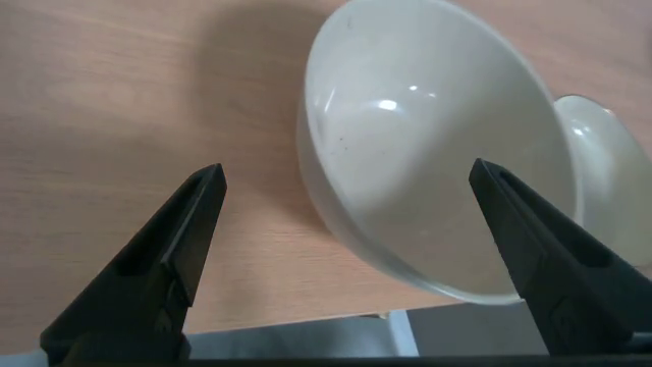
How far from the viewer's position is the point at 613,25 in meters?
0.39

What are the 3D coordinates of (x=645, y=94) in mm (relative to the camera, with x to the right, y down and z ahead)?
(359, -104, 368)

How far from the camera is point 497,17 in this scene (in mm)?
278

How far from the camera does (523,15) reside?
0.30 metres

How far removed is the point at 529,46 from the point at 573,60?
68 millimetres

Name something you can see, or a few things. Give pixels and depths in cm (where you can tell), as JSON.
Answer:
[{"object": "shallow cream dish", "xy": [611, 153], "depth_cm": 28.0}, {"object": "deep white bowl", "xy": [438, 194]}]

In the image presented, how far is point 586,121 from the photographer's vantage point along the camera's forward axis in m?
0.27

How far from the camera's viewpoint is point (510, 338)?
1.930 feet

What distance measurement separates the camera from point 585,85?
309 mm

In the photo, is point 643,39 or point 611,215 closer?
point 611,215

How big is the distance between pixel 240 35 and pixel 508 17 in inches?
9.77

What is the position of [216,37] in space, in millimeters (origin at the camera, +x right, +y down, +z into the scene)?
(-52, -71, 156)

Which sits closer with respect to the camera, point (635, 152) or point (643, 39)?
point (635, 152)

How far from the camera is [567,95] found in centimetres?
26.7

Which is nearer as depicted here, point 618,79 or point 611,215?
point 611,215

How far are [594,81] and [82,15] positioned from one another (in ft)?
1.34

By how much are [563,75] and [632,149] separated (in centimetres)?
8.5

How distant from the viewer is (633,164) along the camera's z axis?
28.3 cm
